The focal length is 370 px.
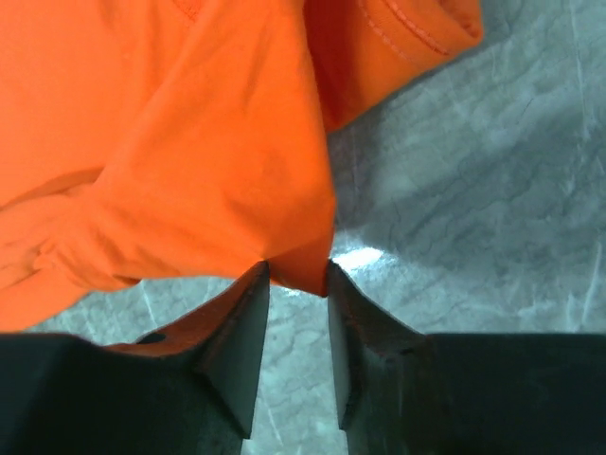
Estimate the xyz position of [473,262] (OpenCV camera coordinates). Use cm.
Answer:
(6.5, 1.4, 14.7)

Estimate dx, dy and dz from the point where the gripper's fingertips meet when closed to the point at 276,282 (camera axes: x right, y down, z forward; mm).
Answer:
(-9, 5, 3)

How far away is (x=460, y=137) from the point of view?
133mm

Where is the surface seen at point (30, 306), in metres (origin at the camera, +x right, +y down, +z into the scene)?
(-0.222, 0.064, 0.293)

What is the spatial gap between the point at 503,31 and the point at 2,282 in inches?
14.57

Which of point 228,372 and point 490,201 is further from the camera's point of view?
point 490,201

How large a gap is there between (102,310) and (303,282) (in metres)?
0.191

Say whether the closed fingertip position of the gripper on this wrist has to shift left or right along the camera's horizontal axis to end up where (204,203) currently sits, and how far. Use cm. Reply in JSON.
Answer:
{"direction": "left", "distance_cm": 3.7}

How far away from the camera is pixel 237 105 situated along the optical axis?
0.133 metres

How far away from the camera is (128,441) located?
4.3 cm

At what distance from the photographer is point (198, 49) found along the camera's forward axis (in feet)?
0.407

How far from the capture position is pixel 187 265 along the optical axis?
0.171 meters

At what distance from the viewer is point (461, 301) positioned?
0.508 feet

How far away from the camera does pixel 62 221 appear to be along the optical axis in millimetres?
229

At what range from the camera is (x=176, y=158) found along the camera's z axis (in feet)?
0.487

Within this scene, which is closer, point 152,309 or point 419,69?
point 419,69

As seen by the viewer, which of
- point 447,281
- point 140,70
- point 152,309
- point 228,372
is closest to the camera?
point 228,372

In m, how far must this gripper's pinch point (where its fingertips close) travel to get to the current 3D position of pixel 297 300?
0.045

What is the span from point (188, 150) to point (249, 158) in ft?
0.086

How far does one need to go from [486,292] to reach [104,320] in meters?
0.255

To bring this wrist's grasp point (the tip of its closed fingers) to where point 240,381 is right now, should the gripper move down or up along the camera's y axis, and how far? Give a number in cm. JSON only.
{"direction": "down", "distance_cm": 1.9}

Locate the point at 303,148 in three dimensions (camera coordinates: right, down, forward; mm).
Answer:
(-3, -27, 129)

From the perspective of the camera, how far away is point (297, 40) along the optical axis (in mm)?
113

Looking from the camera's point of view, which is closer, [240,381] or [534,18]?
[240,381]

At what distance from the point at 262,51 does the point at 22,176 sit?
22.0cm

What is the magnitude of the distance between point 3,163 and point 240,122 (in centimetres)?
21.6

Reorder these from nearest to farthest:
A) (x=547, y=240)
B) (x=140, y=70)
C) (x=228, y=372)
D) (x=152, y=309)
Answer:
(x=228, y=372)
(x=547, y=240)
(x=140, y=70)
(x=152, y=309)
